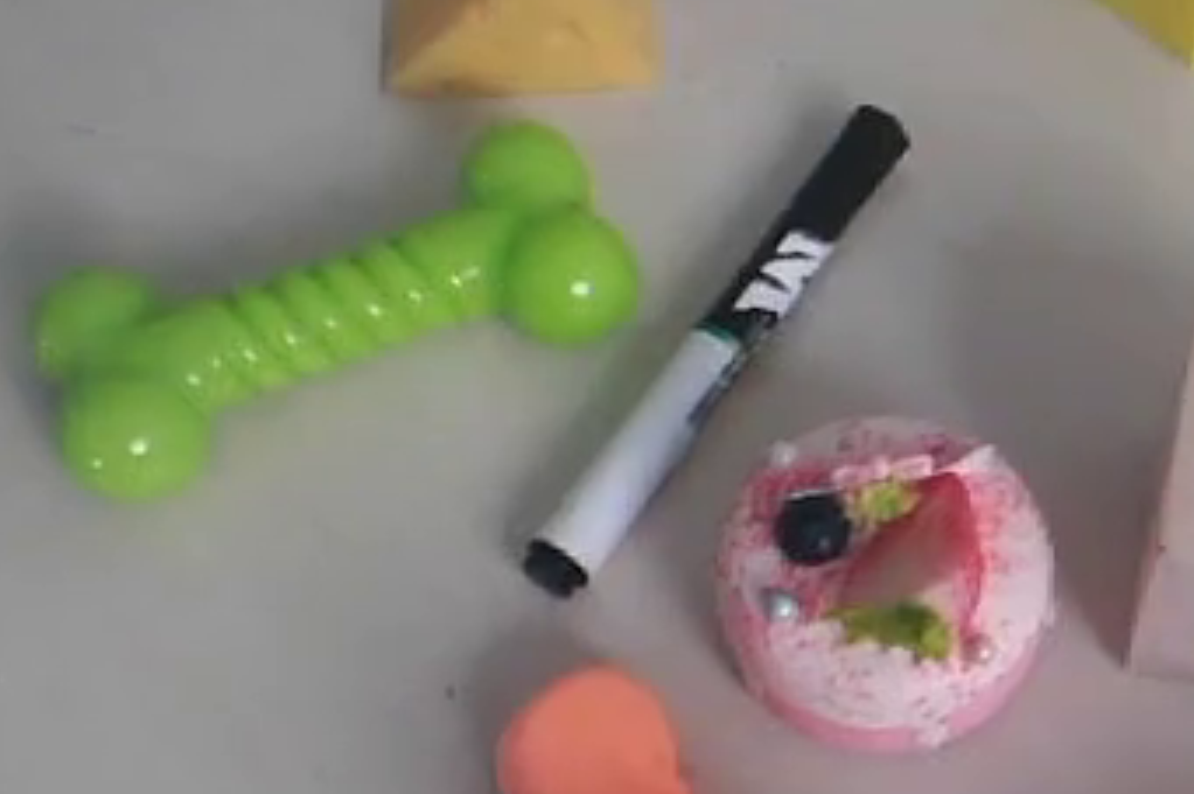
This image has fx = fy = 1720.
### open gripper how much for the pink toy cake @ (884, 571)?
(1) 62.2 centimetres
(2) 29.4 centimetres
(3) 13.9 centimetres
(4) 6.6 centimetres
4

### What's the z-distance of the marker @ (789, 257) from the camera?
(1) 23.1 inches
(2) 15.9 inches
2

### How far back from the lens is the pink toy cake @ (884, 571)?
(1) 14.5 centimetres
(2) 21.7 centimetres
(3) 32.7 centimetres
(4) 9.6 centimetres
3

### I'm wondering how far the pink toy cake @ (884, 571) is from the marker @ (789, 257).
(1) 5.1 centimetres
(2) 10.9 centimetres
2

